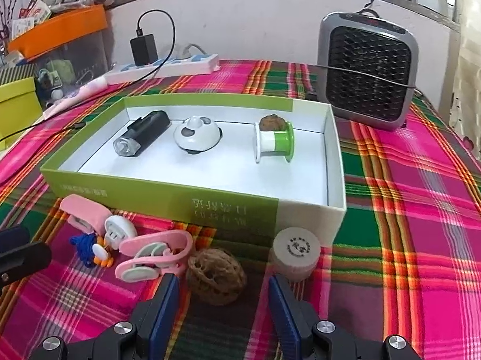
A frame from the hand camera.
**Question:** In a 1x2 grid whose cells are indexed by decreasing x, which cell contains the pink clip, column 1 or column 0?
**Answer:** column 1

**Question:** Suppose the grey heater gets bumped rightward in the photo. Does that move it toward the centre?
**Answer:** no

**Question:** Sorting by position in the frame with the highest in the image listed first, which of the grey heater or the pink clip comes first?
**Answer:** the grey heater

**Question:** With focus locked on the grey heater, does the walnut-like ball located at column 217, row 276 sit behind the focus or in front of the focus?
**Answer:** in front of the focus

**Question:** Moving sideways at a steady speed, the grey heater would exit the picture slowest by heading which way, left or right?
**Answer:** left

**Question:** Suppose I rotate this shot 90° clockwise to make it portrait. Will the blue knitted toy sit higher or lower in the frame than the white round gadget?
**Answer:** higher

